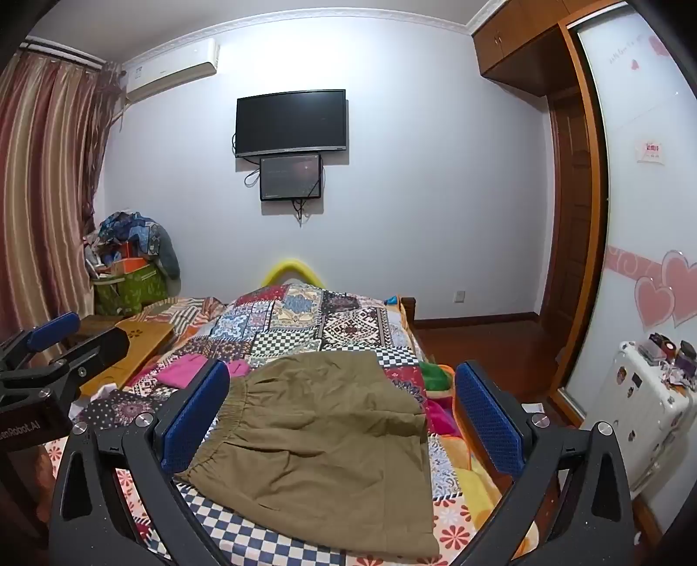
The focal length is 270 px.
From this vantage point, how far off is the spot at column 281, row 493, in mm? 268 mm
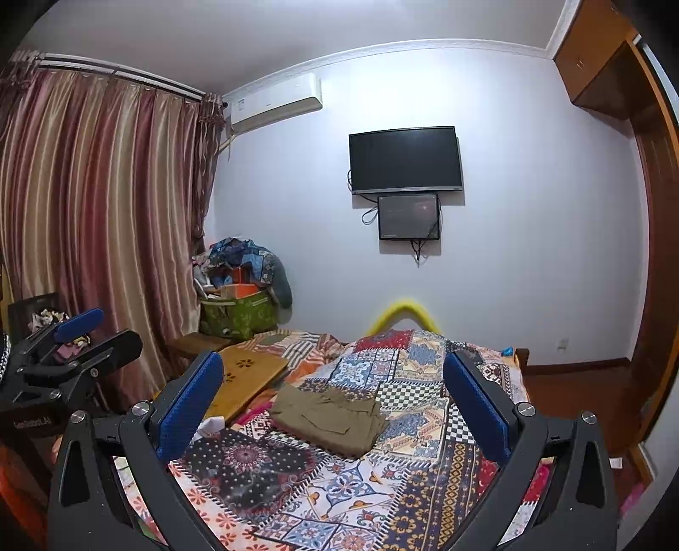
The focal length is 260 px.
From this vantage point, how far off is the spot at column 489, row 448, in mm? 72 mm
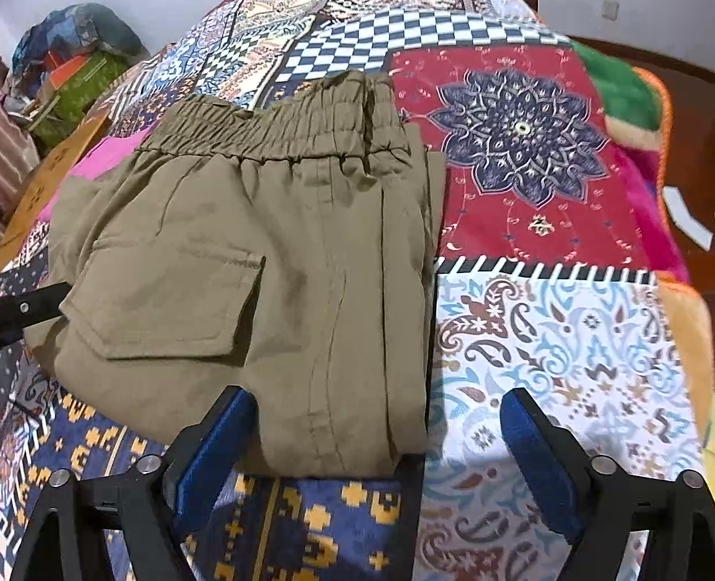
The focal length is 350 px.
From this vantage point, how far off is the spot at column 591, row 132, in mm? 182 mm
